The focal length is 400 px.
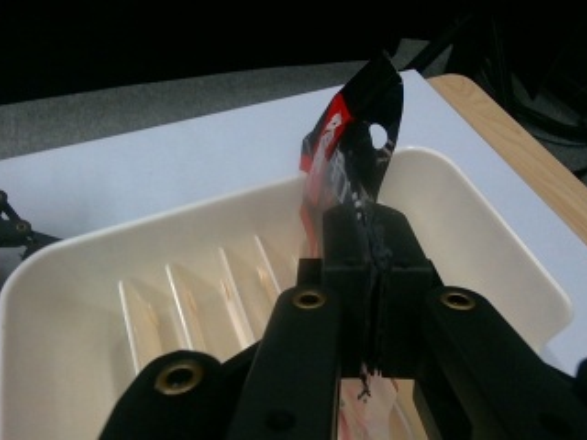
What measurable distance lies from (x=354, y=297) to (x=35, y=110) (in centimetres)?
133.6

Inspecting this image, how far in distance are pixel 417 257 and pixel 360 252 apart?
1.2cm

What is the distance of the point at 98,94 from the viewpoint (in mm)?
1204

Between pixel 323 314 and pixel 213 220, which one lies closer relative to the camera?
pixel 323 314

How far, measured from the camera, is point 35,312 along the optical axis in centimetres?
19.2

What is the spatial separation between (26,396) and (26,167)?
22.9cm

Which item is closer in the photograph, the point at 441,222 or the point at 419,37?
the point at 441,222

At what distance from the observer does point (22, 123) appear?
3.696ft

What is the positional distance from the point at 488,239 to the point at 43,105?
1.30 meters

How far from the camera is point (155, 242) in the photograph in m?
0.21

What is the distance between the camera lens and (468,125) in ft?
1.27

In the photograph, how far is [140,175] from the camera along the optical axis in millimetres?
336

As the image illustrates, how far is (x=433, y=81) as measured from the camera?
0.46 m

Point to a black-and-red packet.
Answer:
(354, 138)

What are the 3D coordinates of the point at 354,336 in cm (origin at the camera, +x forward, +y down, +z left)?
(8.2, 2.4, -1.3)

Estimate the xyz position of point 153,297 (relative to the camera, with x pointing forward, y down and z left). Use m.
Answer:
(0.244, 0.047, 0.083)

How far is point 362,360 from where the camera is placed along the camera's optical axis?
8.4cm
